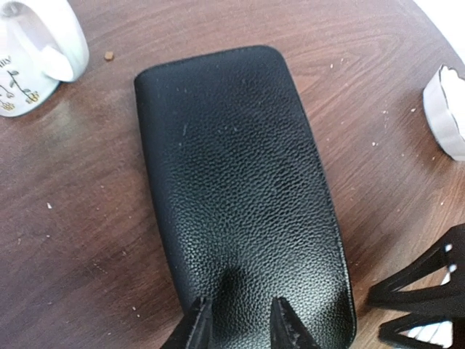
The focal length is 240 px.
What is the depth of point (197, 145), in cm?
13.7
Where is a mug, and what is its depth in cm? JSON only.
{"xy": [44, 50], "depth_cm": 11.5}
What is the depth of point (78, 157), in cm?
15.1
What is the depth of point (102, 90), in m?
0.166
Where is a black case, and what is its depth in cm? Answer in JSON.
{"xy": [245, 217], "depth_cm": 13.1}
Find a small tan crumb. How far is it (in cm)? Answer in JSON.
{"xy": [109, 54], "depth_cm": 17.2}
